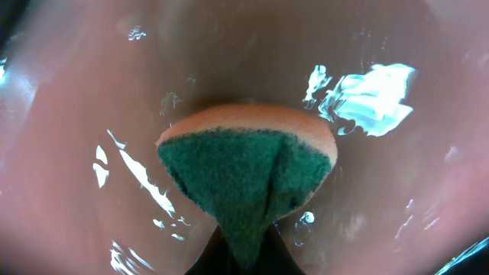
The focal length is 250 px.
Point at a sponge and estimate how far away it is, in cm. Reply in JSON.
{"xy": [247, 153], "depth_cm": 6.7}
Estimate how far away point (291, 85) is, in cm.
8.1
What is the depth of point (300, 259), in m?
0.103
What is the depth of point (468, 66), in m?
0.075
